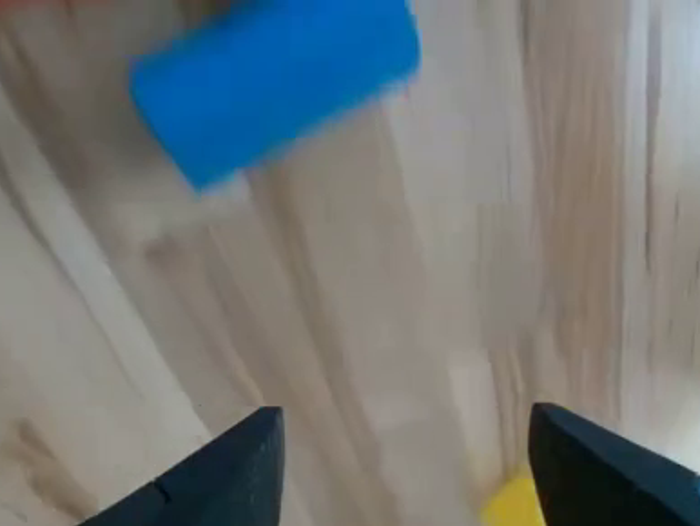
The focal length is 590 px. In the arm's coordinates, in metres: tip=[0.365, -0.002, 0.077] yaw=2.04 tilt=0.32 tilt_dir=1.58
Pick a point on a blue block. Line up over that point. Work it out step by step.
Blue block: at (287, 62)
Where the gripper would land: (310, 261)
Gap right in the image ≈ -0.010 m
Gap up in the image ≈ 0.059 m
Image right, in the arm's axes = (cos(yaw), sin(yaw)) = (cos(2.04), sin(2.04)) = (-0.452, 0.892)
Image up, in the arm's axes = (-sin(yaw), cos(yaw)) = (-0.892, -0.452)
Move = gap right * image right + gap up * image up = -0.010 * (-0.452, 0.892) + 0.059 * (-0.892, -0.452) = (-0.048, -0.036) m
Goal = tip + move = (0.365, -0.002) + (-0.048, -0.036) = (0.317, -0.038) m
Distance to move = sqrt((-0.048)^2 + (-0.036)^2) = 0.060 m
Already lined up (within 0.02 m)? 0.060 >= 0.02, so no
